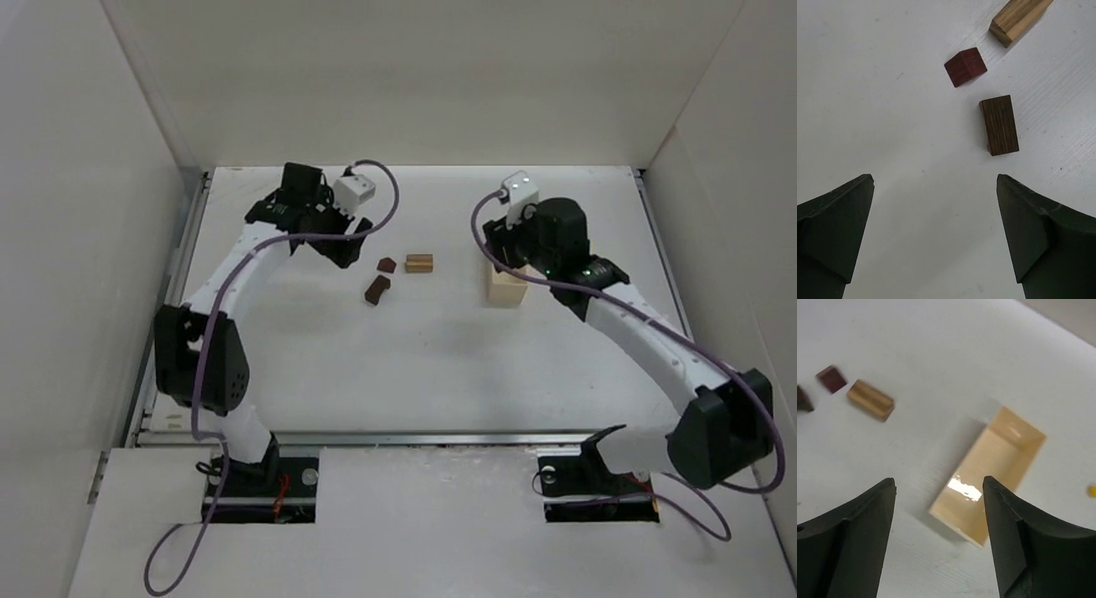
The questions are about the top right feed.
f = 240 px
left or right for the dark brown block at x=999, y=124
right
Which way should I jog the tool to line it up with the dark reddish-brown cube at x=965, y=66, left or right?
right
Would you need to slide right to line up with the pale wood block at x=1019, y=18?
yep
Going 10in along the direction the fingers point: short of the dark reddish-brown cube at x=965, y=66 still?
nope
